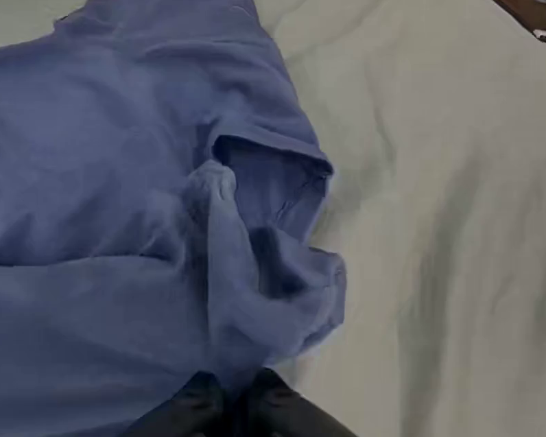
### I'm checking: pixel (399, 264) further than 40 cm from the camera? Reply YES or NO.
NO

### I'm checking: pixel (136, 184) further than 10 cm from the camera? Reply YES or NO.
YES

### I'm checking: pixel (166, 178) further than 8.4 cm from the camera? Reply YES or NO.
YES

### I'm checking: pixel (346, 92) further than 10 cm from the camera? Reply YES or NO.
YES

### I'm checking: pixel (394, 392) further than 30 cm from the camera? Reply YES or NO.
NO

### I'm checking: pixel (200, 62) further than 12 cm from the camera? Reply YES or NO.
YES

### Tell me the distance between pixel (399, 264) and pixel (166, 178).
Looks like 13.5 cm.

